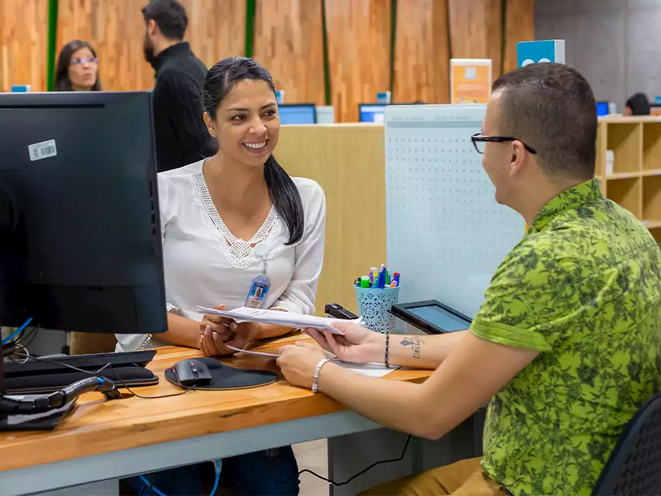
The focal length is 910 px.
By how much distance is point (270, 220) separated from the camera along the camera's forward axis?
7.50 ft

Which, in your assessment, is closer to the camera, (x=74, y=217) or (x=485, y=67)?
(x=74, y=217)

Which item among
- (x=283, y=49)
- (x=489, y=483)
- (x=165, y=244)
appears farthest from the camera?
(x=283, y=49)

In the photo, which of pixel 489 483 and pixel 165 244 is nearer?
pixel 489 483

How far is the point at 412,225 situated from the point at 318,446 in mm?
1508

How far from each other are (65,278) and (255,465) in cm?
72

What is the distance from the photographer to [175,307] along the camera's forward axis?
7.16ft

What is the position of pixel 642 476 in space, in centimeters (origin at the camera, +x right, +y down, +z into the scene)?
(47, 35, 137)

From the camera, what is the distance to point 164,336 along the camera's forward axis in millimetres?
2074

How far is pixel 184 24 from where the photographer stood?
4.39 metres

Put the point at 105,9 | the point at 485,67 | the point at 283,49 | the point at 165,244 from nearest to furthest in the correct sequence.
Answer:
the point at 165,244 < the point at 485,67 < the point at 105,9 < the point at 283,49

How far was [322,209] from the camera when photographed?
240cm

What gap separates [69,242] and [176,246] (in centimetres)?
68

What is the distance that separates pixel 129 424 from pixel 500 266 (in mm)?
640

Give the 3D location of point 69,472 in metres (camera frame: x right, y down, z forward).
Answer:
(-0.40, 0.35, 1.41)

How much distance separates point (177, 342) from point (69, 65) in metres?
3.81

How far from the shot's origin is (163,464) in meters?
1.48

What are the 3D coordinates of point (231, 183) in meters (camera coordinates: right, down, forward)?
(-0.25, -0.16, 2.29)

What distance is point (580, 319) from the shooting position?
4.55 feet

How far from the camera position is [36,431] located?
143 centimetres

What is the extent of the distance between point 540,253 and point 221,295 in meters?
1.04

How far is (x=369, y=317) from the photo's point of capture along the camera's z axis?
6.90 feet

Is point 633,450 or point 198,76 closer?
point 633,450
